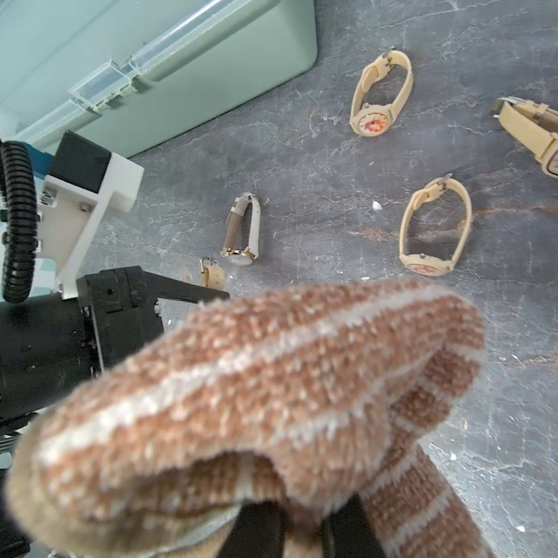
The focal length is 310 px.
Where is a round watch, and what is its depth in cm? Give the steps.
Location: (429, 266)
Opposite edges: (404, 215), (468, 233)
Size in the image = sqrt((468 - 404)^2 + (233 - 215)^2) = 66 px
Physical size: about 5.3 cm
Depth = focal length * physical size / size in the image = 310 * 5.3 / 66 = 24.9 cm
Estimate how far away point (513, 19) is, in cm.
26.5
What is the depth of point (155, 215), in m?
0.438
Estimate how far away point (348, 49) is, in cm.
33.4
